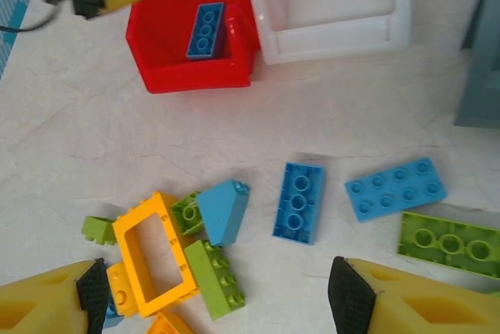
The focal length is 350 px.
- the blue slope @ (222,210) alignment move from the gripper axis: 7 mm right and 111 mm down
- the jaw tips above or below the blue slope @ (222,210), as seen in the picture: below
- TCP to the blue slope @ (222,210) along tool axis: 180 mm
